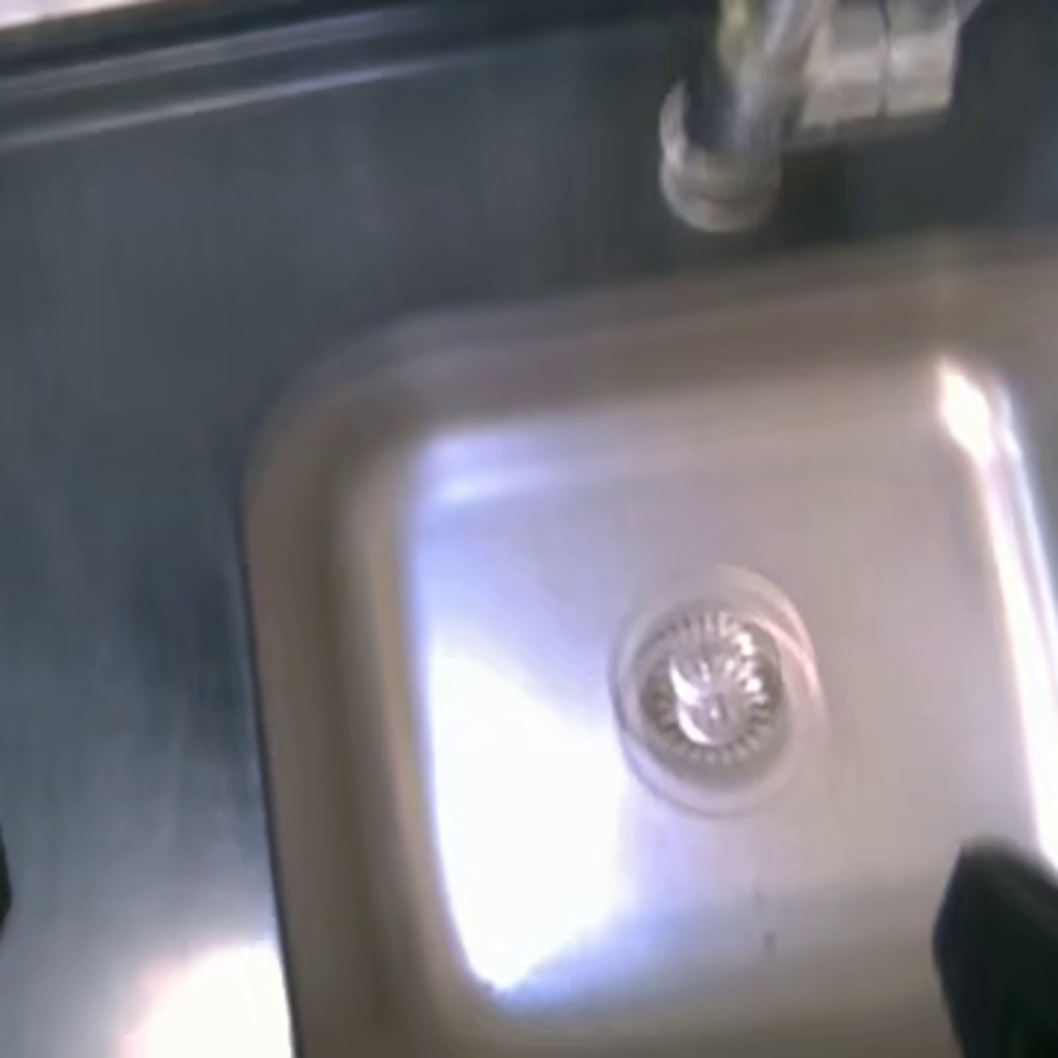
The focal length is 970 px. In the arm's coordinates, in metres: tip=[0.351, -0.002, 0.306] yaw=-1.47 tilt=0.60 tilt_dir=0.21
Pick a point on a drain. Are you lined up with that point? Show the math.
Drain: at (715, 680)
Where the gripper would land if lowered straight down: (527, 699)
Error right in the image ≈ 0.078 m
Error up in the image ≈ 0.010 m
Image right, in the arm's axes = (cos(yaw), sin(yaw)) = (cos(-1.47), sin(-1.47)) = (0.101, -0.995)
Image up, in the arm's axes = (-sin(yaw), cos(yaw)) = (0.995, 0.101)
Move = error right · image right + error up · image up = 0.078 · (0.101, -0.995) + 0.010 · (0.995, 0.101) = (0.018, -0.077) m
New position = tip + move = (0.351, -0.002) + (0.018, -0.077) = (0.369, -0.079) m
Length of the move = √(0.018² + (-0.077)²) = 0.079 m
Lined up (within 0.02 m)? 0.079 ≥ 0.02, so no
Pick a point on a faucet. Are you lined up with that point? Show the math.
Faucet: at (824, 72)
Where the gripper would land if lowered straight down: (527, 699)
Error right in the image ≈ 0.102 m
Error up in the image ≈ 0.230 m
Image right, in the arm's axes = (cos(yaw), sin(yaw)) = (cos(-1.47), sin(-1.47)) = (0.101, -0.995)
Image up, in the arm's axes = (-sin(yaw), cos(yaw)) = (0.995, 0.101)
Move = error right · image right + error up · image up = 0.102 · (0.101, -0.995) + 0.230 · (0.995, 0.101) = (0.239, -0.078) m
New position = tip + move = (0.351, -0.002) + (0.239, -0.078) = (0.590, -0.080) m
Length of the move = √(0.239² + (-0.078)²) = 0.251 m
Lined up (within 0.02 m)? 0.251 ≥ 0.02, so no
